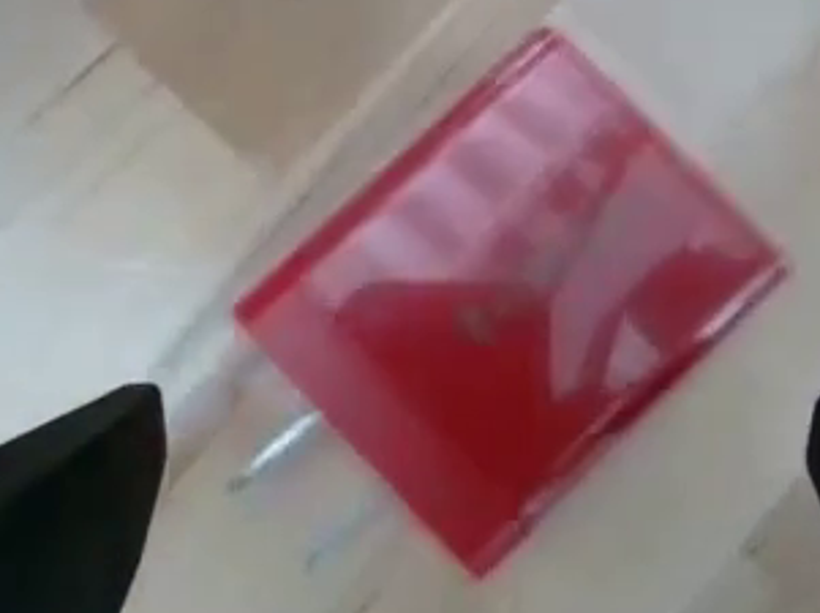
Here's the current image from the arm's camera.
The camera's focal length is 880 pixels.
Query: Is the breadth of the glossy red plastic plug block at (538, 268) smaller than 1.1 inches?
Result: no
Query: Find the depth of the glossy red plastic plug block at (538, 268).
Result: I'd estimate 11.1 centimetres.
